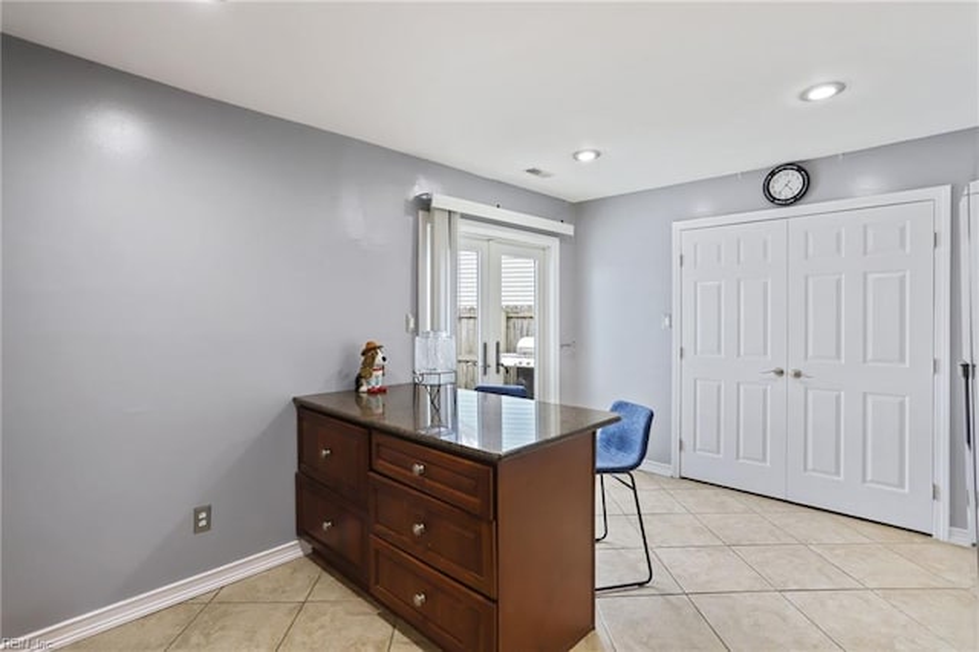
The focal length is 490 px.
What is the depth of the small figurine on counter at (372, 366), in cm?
287.5
